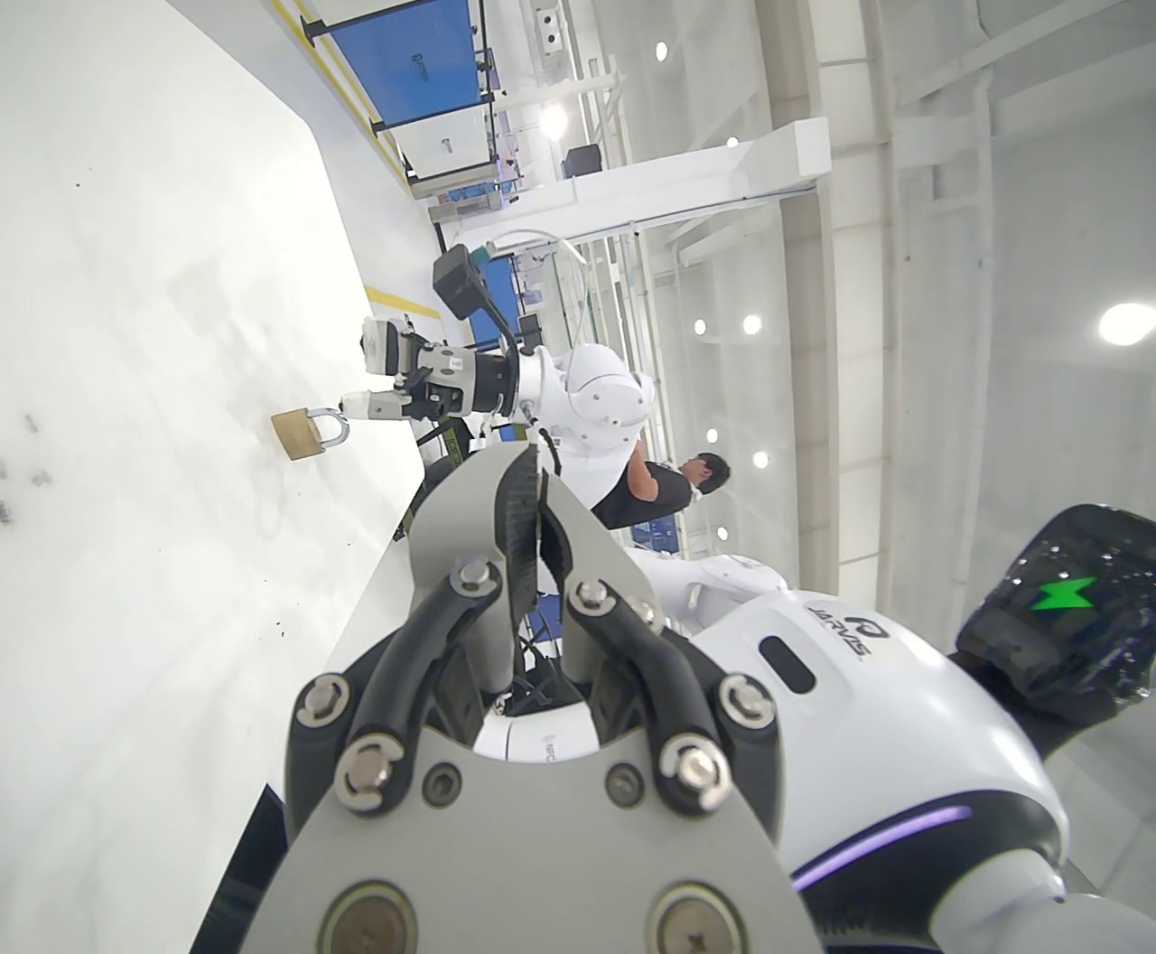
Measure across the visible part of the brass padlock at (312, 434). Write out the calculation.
Real size ≈ 4.3 cm
Edges: (306, 408), (317, 454)
Apparent size = sqrt((317 - 306)^2 + (454 - 408)^2) = 47 px
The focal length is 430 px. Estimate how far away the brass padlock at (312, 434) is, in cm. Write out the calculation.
Distance = focal length * real size / apparent size = 430 * 4.3 / 47 = 39.3 cm
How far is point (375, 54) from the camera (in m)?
2.816
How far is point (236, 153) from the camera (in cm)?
41.0
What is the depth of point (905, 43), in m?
2.375
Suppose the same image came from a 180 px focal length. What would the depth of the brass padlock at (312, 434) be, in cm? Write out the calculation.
Distance = focal length * real size / apparent size = 180 * 4.3 / 47 = 16.5 cm
